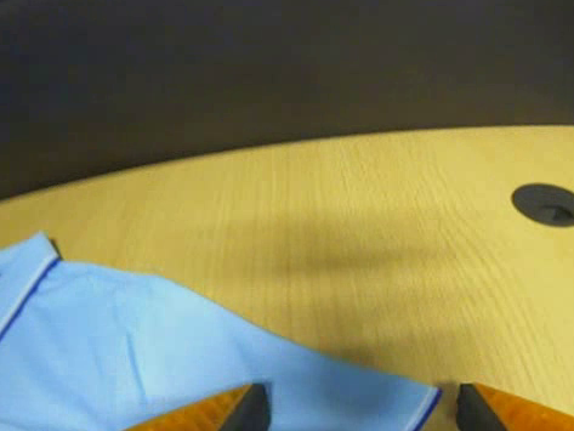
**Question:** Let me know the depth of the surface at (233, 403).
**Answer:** about 4.9 inches

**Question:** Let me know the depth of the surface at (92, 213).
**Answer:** about 11.6 inches

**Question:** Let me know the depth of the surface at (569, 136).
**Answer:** about 11.3 inches

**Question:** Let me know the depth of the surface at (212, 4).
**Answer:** about 8.8 inches

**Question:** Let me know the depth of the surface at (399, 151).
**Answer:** about 11.5 inches

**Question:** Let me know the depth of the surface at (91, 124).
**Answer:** about 11.7 inches

